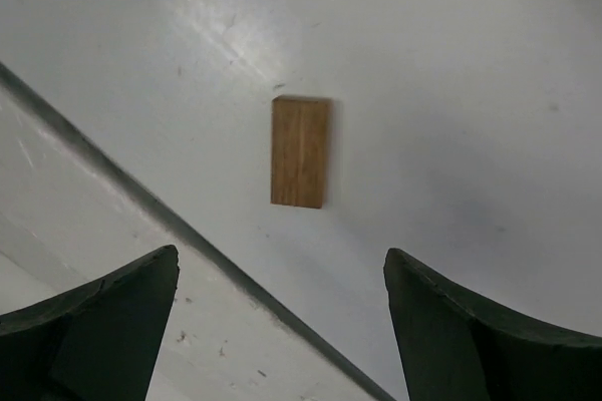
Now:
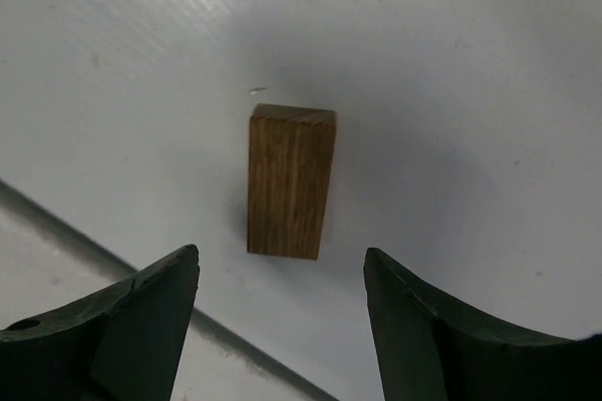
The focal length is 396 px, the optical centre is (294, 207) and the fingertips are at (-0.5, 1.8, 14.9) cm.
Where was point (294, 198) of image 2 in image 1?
[302, 157]
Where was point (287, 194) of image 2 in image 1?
[297, 154]
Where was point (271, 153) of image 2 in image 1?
[286, 124]
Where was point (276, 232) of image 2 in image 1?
[291, 185]
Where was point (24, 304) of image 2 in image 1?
[113, 252]
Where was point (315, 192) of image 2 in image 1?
[317, 152]
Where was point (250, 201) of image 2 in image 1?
[273, 160]
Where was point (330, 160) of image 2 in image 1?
[327, 128]
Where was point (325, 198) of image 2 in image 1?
[325, 157]
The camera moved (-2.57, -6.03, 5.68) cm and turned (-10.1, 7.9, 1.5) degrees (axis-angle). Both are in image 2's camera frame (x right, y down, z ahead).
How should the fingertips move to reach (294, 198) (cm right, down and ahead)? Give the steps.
Match in image 1: (302, 157)
Lens distortion: small
With the camera's turn undone = (302, 157) rotated by (10.1, -7.9, -1.5) degrees = (244, 83)
Parallax in y = 83 − 198 = -115 px
Pixels from centre = 83 − 207 = -124 px
Depth = (focal length × move down − pixels from centre × move ahead) / parallax = (396 × (-6.03) − (-124) × 5.68) / (-115) = (-2387.88 − (-704.32)) / (-115) = -1683.56 / (-115) = 14.6 cm
Right of the camera = (x − centre x) × depth / focal length = (294 − 294) × 14.6 / 396 = 0.0 cm
Down from the camera = (y − centre y) × depth / focal length = (198 − 207) × 14.6 / 396 = -0.3 cm
From the fingertips = (right, down, depth) − fingertips = (0.0, -0.3, 14.6) − (-0.5, 1.8, 14.9) = (0.5, -2.1, -0.3) cm
Between the fingers? no
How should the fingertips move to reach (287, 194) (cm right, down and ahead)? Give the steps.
Match in image 1: (297, 154)
Lens distortion: small
With the camera's turn undone = (297, 154) rotated by (10.1, -7.9, -1.5) degrees = (239, 80)
Parallax in y = 80 − 194 = -114 px
Pixels from centre = 80 − 207 = -127 px
Depth = (focal length × move down − pixels from centre × move ahead) / parallax = (396 × (-6.03) − (-127) × 5.68) / (-114) = (-2387.88 − (-721.36)) / (-114) = -1666.52 / (-114) = 14.6 cm
Right of the camera = (x − centre x) × depth / focal length = (287 − 294) × 14.6 / 396 = -0.3 cm
Down from the camera = (y − centre y) × depth / focal length = (194 − 207) × 14.6 / 396 = -0.5 cm
From the fingertips = (right, down, depth) − fingertips = (-0.3, -0.5, 14.6) − (-0.5, 1.8, 14.9) = (0.2, -2.3, -0.3) cm
Between the fingers? no
